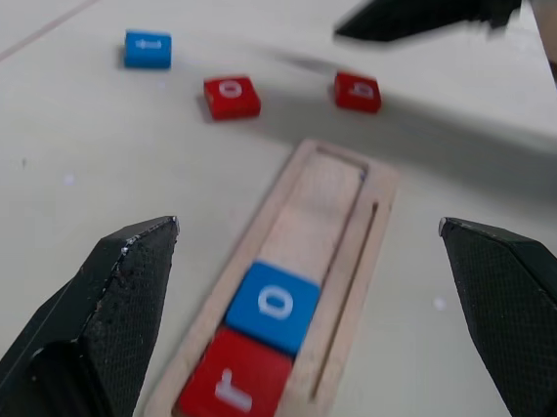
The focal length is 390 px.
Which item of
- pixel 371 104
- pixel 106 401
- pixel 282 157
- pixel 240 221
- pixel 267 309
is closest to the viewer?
pixel 106 401

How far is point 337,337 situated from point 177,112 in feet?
0.518

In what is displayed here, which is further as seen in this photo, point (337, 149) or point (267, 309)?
point (337, 149)

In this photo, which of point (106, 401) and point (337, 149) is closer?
point (106, 401)

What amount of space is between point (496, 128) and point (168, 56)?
23.5cm

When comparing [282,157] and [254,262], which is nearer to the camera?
[254,262]

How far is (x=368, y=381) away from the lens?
151mm

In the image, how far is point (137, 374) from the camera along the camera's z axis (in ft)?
0.251

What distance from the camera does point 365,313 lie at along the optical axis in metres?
0.168

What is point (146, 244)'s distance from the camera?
0.268 feet

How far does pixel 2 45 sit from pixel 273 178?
0.191 meters

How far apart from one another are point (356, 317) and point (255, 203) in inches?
2.90

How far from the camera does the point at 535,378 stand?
6.7 centimetres

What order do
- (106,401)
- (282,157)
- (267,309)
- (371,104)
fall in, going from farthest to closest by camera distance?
(371,104) > (282,157) > (267,309) > (106,401)

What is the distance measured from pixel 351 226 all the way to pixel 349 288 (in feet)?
0.111

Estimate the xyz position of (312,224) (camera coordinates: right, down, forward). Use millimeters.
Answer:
(17, 8, 192)

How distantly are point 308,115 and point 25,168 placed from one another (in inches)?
6.38

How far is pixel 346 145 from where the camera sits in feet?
0.771

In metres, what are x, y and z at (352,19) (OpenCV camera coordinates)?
(0.043, -0.111, 0.223)

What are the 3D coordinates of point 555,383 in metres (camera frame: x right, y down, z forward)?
(0.045, 0.028, 0.063)

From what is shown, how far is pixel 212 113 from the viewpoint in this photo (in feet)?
0.762

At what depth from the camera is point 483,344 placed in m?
0.084

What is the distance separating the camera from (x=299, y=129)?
0.238m
